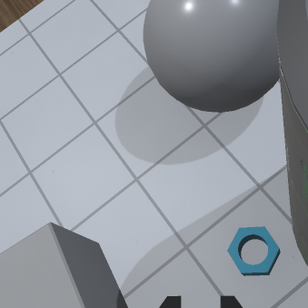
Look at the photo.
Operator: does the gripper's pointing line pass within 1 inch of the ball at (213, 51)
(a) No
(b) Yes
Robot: (a) No
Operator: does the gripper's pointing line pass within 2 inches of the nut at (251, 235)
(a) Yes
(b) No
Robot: (a) Yes
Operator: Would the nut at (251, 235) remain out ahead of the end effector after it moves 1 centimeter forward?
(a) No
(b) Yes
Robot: (b) Yes
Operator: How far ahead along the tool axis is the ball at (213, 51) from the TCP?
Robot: 1.2 centimeters
